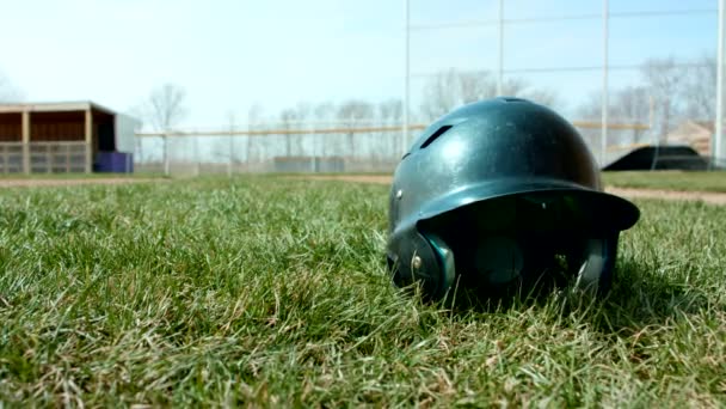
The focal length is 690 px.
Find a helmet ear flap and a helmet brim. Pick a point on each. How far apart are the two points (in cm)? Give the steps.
Helmet ear flap: at (422, 263), depth ~ 66.4 cm
Helmet brim: at (543, 193), depth ~ 62.2 cm
Offset in the image plane ~ 12.6 cm
Depth offset = 66.4 - 62.2 = 4.2 cm
Distance = sqrt(offset in the image plane**2 + depth offset**2) = sqrt(12.6**2 + 4.2**2) = 13.3 cm
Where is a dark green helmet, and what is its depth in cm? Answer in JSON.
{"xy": [502, 203], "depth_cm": 67.3}
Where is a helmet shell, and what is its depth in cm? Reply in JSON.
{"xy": [491, 172], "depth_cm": 65.0}
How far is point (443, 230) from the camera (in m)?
0.668
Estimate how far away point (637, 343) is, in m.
0.611
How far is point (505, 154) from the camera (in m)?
0.657
